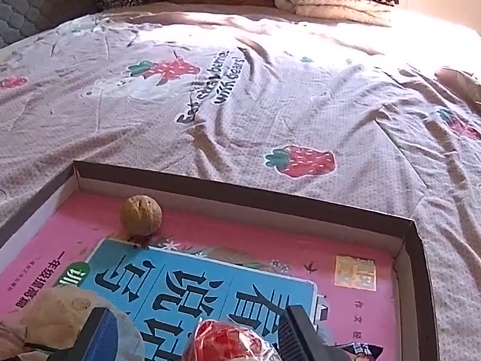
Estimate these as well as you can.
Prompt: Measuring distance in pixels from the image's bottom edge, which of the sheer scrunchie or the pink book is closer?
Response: The sheer scrunchie.

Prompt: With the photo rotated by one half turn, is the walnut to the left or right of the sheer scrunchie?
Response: Left.

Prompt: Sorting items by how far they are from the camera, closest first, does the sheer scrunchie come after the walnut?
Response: No.

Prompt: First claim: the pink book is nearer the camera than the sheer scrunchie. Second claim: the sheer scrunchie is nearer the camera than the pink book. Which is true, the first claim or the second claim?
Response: The second claim.

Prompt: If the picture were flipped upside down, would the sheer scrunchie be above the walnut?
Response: Yes.

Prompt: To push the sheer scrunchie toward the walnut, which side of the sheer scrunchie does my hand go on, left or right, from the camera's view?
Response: Left.

